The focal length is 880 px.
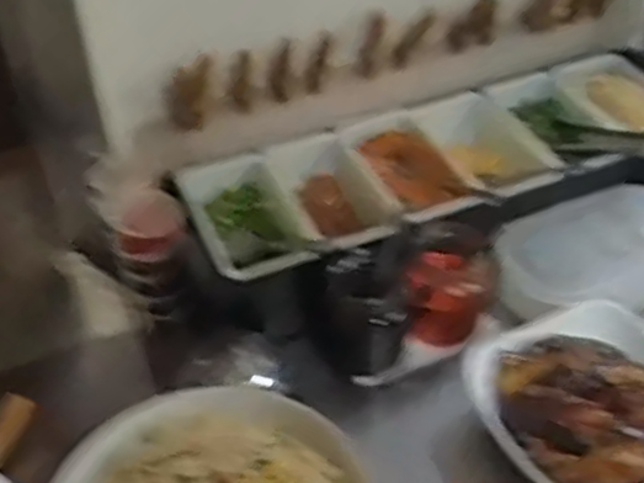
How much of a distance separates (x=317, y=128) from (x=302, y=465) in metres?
0.316

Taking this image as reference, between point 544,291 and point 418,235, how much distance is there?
110mm

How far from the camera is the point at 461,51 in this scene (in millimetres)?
790

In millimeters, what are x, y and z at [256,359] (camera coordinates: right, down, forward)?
(-49, 88, 664)

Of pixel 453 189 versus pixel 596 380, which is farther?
pixel 453 189

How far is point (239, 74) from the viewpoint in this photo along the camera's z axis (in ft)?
2.238

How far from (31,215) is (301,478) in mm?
434

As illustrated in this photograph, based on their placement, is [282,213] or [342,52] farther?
[342,52]

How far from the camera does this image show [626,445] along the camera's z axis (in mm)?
595

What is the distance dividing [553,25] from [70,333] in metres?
0.519

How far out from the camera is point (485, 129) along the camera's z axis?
79.7 cm

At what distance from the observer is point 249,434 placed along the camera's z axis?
1.938ft

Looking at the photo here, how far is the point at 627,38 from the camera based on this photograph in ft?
2.927

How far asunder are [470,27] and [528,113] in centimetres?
14.1

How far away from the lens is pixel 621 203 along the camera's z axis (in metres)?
0.748

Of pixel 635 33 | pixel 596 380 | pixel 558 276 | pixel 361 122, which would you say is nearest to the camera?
pixel 596 380

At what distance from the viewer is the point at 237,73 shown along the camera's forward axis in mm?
681

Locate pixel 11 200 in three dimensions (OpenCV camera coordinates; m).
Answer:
(-0.304, -0.040, 0.869)

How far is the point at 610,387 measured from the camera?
627 millimetres

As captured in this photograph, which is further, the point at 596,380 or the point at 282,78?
the point at 282,78

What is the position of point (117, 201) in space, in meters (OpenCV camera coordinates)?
(-0.150, -0.029, 0.652)

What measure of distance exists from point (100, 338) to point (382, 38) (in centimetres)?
34.9

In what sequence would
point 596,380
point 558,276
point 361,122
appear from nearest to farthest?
point 596,380
point 558,276
point 361,122
